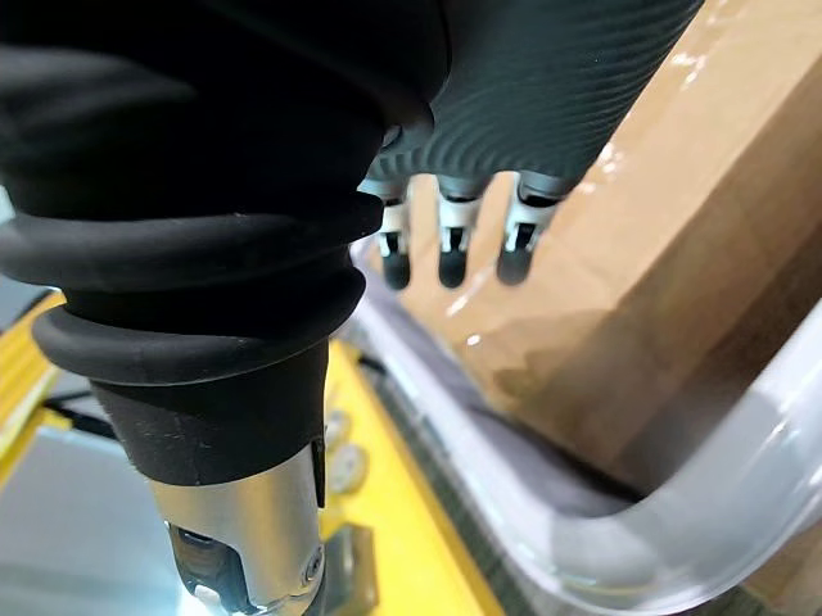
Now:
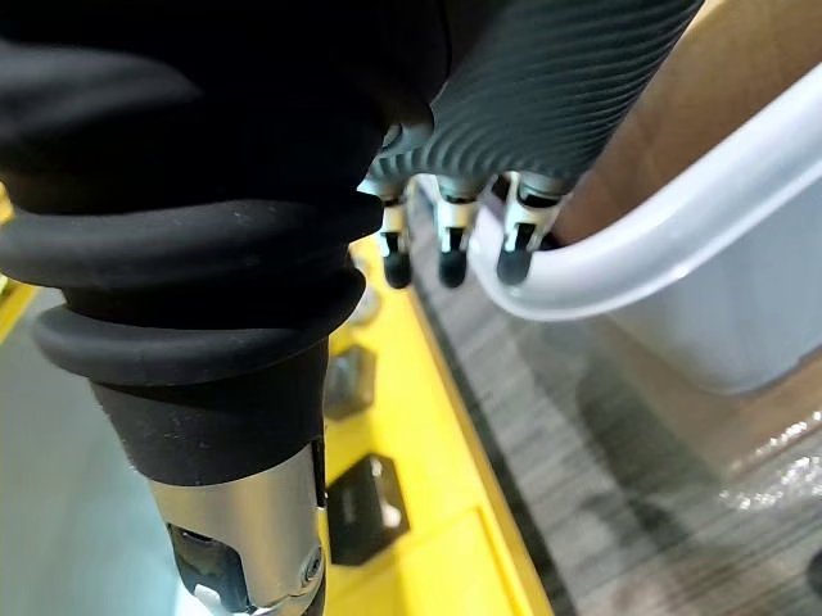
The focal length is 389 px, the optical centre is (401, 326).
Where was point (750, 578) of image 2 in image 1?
out of view
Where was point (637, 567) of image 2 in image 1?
out of view
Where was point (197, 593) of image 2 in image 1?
on the gripper
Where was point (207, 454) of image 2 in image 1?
on the gripper
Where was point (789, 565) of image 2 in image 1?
out of view
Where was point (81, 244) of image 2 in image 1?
on the gripper
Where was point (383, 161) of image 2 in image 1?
on the gripper
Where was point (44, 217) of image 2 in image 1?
on the gripper
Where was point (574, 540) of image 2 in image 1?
out of view
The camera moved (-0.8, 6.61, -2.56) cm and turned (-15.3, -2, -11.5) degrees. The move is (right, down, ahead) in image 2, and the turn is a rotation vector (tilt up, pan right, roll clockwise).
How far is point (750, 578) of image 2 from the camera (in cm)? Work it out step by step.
Same point in image 1: out of view, so can't triangulate
Depth ≈ 41.1 cm
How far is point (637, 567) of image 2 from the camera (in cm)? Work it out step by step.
Same point in image 1: out of view, so can't triangulate
Depth ≈ 48.0 cm
